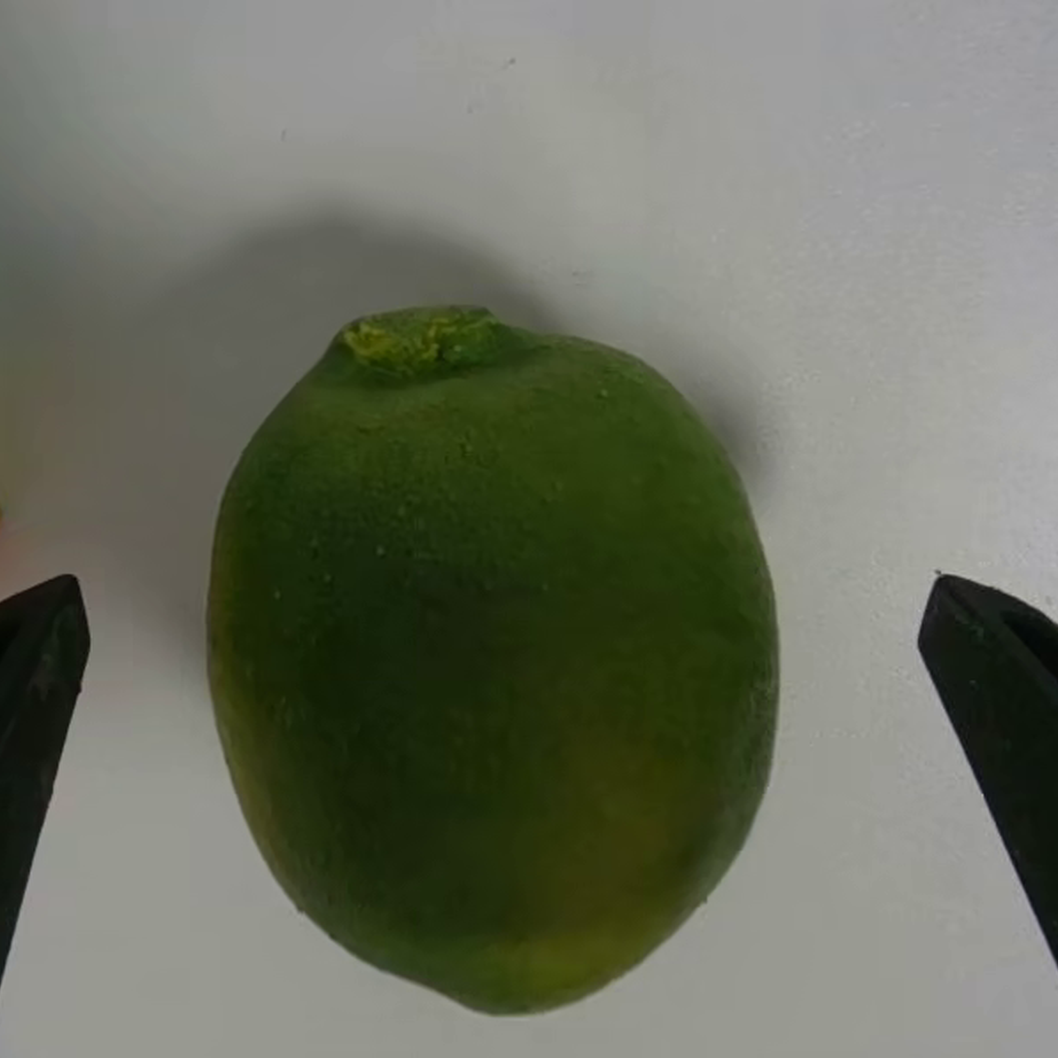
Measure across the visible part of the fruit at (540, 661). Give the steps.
Physical size ~ 6.0 cm
Edge pixels: (208, 661), (778, 661)
Apparent size = 778 - 208 = 570 px
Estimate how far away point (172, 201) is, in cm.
15.7
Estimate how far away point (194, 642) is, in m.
0.184
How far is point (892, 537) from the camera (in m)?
0.164
